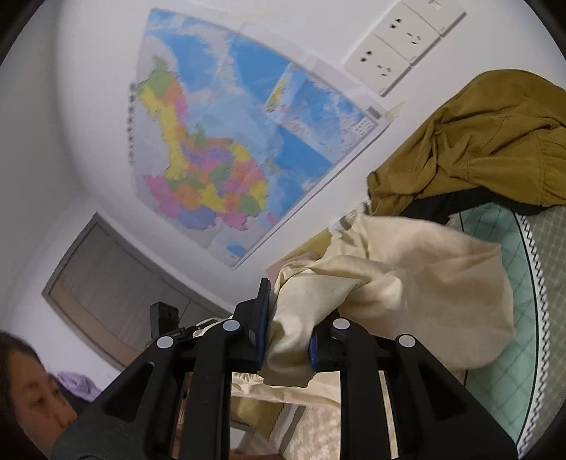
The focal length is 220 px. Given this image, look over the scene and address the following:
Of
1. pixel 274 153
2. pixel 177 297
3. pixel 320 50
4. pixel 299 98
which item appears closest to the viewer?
pixel 320 50

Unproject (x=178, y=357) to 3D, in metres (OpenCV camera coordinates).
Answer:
(-0.038, 0.045, 0.062)

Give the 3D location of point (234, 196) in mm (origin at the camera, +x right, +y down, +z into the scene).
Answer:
(-147, -105, 625)

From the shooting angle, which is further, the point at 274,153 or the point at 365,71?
the point at 274,153

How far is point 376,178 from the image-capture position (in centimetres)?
33.6

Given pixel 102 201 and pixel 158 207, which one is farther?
pixel 102 201

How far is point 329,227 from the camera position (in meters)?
0.580

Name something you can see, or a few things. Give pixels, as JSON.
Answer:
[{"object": "cream garment", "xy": [406, 283]}, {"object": "person", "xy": [32, 385]}]

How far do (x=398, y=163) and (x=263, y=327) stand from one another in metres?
0.330

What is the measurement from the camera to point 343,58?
262 mm

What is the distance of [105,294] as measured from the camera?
114.6 centimetres

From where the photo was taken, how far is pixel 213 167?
56.0cm

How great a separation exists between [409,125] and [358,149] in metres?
0.114

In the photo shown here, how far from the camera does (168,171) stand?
638 millimetres

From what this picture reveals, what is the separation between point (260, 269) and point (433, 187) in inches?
30.12

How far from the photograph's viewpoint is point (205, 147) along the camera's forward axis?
512 mm

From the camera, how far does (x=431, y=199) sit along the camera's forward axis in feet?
0.862

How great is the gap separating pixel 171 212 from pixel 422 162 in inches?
35.50
